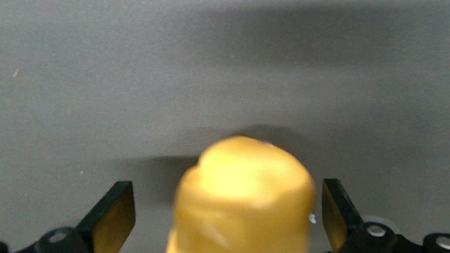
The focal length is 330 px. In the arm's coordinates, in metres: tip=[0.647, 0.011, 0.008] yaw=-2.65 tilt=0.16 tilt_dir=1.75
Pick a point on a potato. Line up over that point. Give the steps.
Potato: at (243, 210)
Spot straight below the gripper: (229, 201)
Gap right in the image ≈ 0.009 m
Gap up in the image ≈ 0.015 m (measured parallel to the ground, though from here the point appears below the landing spot)
Image right, in the arm's axes = (cos(yaw), sin(yaw)) = (cos(-2.65), sin(-2.65)) = (-0.882, -0.472)
Image up, in the arm's axes = (-sin(yaw), cos(yaw)) = (0.472, -0.882)
Move = gap right × image right + gap up × image up = 0.009 × (-0.882, -0.472) + 0.015 × (0.472, -0.882) = (-0.001, -0.017) m
Goal = tip + move = (0.647, 0.011) + (-0.001, -0.017) = (0.646, -0.006) m
Distance to move = √((-0.001)² + (-0.017)²) = 0.017 m
Lined up before the move (within 0.02 m)? 0.017 < 0.02, so yes
